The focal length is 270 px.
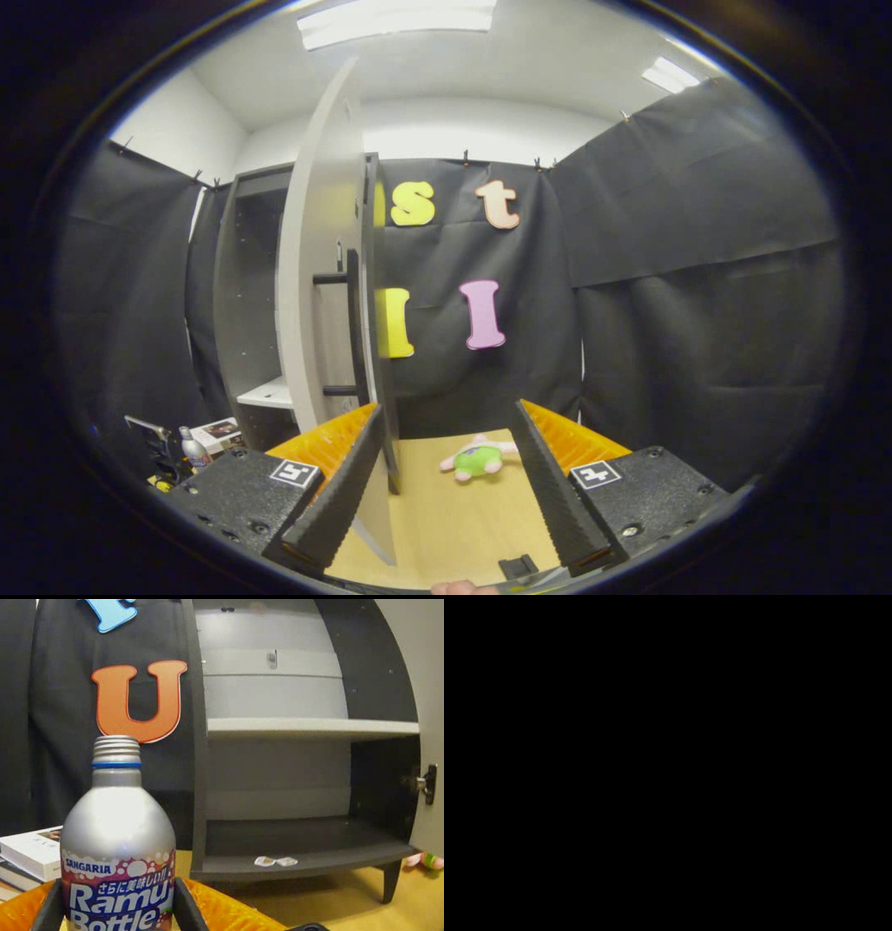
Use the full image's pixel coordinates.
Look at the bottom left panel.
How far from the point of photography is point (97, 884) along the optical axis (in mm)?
95

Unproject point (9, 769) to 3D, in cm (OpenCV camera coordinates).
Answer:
(-63.7, 1.6, 63.5)

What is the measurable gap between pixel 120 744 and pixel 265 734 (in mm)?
239

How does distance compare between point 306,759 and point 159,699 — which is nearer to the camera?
point 306,759

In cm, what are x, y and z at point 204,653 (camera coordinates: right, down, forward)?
(-2.1, -28.2, 56.2)

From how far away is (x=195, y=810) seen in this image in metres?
0.33

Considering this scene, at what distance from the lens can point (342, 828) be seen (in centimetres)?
48.0

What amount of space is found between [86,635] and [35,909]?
988 millimetres

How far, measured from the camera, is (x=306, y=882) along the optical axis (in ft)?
1.68

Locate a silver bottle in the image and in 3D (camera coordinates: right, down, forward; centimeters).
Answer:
(118, 854), at (-4.0, 4.2, 9.9)

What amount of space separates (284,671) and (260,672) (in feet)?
0.19

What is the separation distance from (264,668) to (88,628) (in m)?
0.67

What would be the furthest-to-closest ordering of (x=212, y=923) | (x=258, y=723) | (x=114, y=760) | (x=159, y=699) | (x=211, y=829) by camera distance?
(x=159, y=699) → (x=211, y=829) → (x=258, y=723) → (x=114, y=760) → (x=212, y=923)

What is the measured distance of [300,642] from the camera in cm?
58.2

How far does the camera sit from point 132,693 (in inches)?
28.92

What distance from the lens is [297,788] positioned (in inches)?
22.56

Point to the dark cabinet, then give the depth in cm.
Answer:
(297, 711), 58.0 cm

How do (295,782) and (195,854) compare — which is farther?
(295,782)

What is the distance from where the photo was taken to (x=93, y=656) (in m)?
0.76
